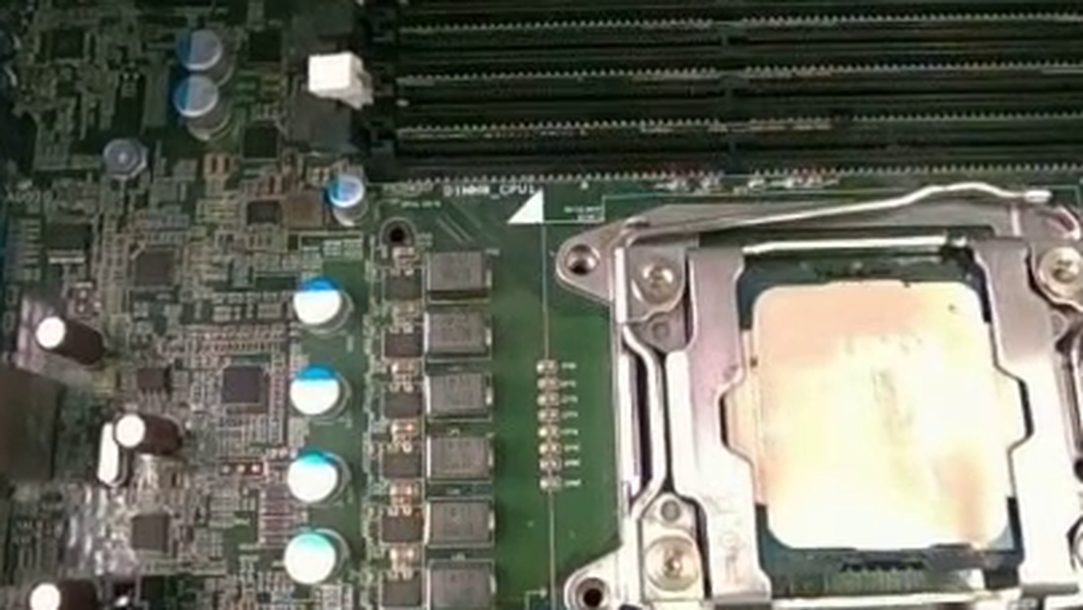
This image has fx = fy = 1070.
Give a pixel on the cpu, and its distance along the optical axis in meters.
x=877, y=409, 0.17 m
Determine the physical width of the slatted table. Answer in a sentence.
I'd need a view that shows the slatted table, and this one doesn't.
